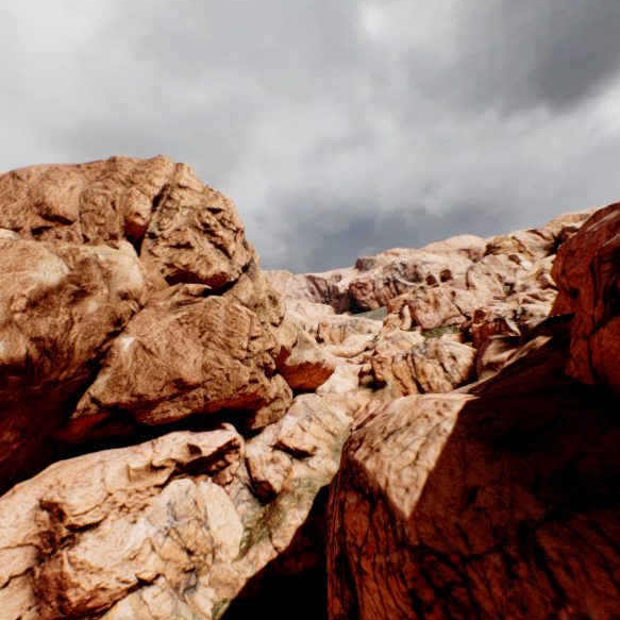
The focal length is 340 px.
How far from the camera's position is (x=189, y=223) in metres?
30.0

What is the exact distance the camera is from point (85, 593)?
1740 cm

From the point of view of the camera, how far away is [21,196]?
86.1 ft

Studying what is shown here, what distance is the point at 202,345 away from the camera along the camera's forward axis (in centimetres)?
2524

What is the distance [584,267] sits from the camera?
13.1 metres

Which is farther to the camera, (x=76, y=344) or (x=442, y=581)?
(x=76, y=344)

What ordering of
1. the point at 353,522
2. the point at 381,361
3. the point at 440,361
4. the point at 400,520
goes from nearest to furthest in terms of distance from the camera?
the point at 400,520, the point at 353,522, the point at 440,361, the point at 381,361

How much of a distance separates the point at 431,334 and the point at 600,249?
40.6 m

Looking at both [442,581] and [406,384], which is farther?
[406,384]

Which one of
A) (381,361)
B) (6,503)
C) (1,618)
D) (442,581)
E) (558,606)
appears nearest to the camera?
(558,606)

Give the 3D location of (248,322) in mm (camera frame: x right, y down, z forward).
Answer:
(-4986, 1075, 27638)

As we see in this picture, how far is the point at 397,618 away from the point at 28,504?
794 inches

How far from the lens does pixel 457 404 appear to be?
11332mm

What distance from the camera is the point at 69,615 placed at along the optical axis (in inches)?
685

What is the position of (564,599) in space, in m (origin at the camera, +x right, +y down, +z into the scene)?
(4.69, 5.34, 6.11)

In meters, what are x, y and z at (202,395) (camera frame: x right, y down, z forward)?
(-7.91, 6.31, 25.11)

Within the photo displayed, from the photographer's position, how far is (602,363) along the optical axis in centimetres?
1081

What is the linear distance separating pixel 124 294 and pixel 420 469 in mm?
22525

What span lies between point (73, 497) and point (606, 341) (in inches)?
1000

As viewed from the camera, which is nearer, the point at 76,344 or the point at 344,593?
the point at 344,593

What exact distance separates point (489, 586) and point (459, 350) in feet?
114

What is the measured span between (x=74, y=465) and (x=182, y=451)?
632 centimetres

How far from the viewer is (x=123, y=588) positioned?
18.8m
